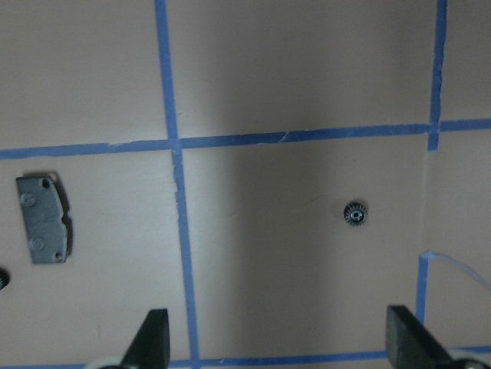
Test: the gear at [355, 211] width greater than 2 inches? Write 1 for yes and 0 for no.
0
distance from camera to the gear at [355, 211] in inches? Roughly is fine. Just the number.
14
